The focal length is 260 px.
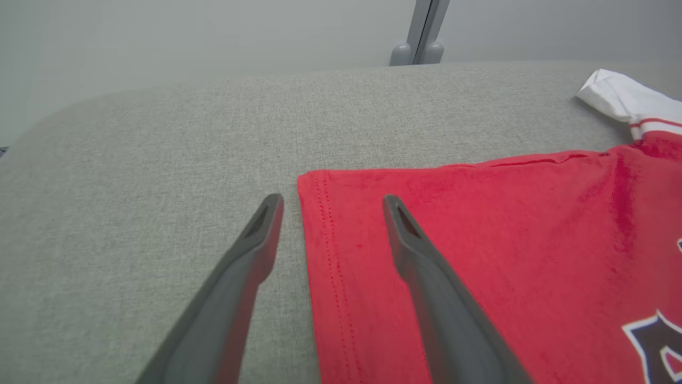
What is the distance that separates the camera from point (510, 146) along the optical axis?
19.6 cm

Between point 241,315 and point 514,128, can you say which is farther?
point 514,128

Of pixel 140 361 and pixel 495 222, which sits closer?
pixel 140 361

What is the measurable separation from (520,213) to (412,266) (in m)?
0.13

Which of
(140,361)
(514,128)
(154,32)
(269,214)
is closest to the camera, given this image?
(269,214)

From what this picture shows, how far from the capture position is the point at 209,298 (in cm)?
6.4

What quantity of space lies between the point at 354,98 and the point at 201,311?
0.21 m

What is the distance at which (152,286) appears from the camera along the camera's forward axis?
0.14 meters

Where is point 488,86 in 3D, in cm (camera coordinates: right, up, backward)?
(14.3, 9.3, -25.0)

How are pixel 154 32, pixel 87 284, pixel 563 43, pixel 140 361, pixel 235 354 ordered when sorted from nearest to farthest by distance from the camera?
1. pixel 235 354
2. pixel 140 361
3. pixel 87 284
4. pixel 154 32
5. pixel 563 43

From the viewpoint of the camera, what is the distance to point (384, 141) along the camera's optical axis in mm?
201

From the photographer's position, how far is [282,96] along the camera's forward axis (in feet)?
0.79

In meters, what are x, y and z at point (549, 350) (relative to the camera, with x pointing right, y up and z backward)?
(0.100, -0.081, -0.120)

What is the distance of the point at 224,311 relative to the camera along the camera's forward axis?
0.204ft

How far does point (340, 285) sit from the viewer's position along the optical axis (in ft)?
0.45

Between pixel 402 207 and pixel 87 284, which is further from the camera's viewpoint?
pixel 87 284

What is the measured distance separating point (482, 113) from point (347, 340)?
0.670 ft

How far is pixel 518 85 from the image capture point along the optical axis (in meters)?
0.25

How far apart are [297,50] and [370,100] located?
0.34m

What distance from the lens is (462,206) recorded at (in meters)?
0.17

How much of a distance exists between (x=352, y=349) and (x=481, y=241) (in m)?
0.09

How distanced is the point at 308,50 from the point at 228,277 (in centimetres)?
52.0

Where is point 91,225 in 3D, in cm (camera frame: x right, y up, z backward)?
(-15.9, -2.7, -16.0)
